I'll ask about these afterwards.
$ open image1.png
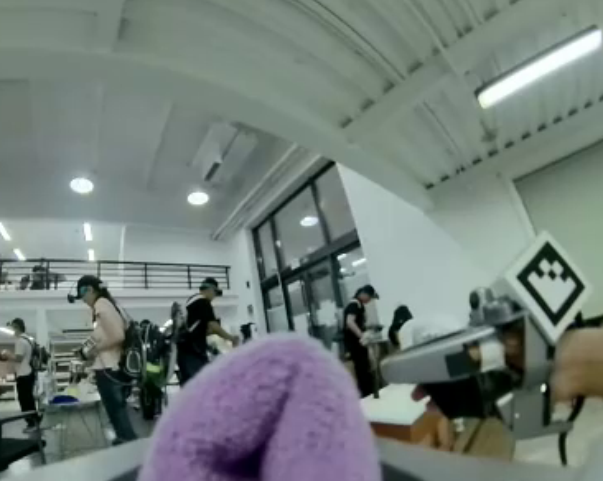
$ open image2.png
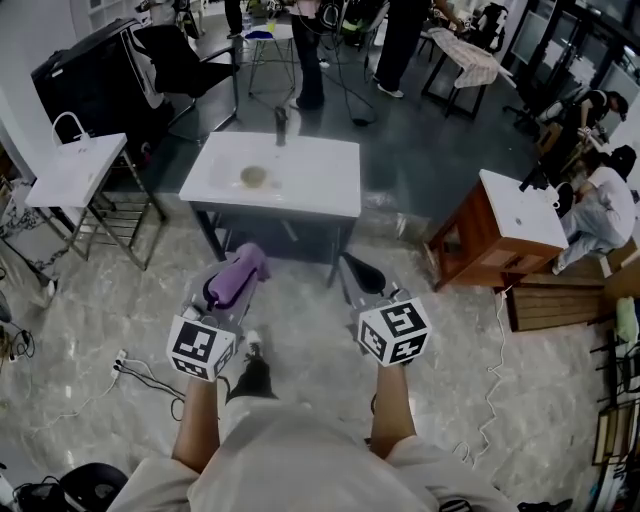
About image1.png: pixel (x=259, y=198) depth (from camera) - 6.79 meters.
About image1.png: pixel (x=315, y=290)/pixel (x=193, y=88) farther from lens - Pixel (x=315, y=290).
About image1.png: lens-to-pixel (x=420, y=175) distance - 3.30 meters.
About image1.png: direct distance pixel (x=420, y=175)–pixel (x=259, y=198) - 4.40 meters.
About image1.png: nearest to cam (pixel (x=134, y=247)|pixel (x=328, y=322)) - Pixel (x=328, y=322).
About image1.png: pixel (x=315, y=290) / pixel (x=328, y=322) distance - 0.78 meters.
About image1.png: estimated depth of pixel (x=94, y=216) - 5.37 meters.
